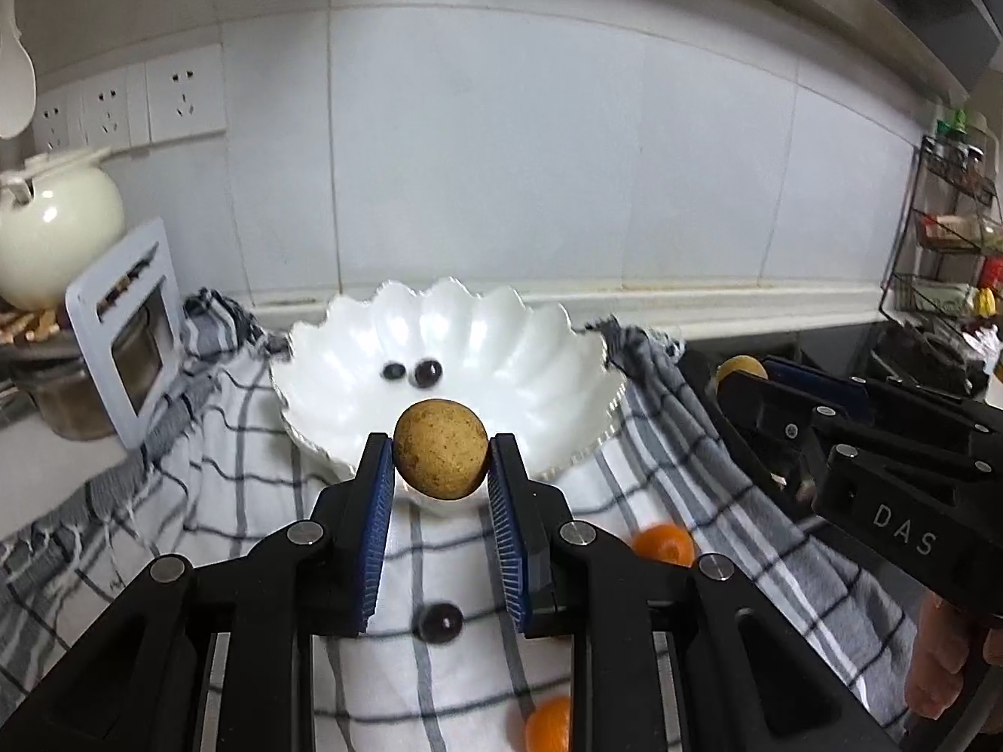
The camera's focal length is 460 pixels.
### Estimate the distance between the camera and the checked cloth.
Approximately 28.0 cm

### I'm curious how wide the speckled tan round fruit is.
Approximately 2.4 cm

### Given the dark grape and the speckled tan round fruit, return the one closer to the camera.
The speckled tan round fruit

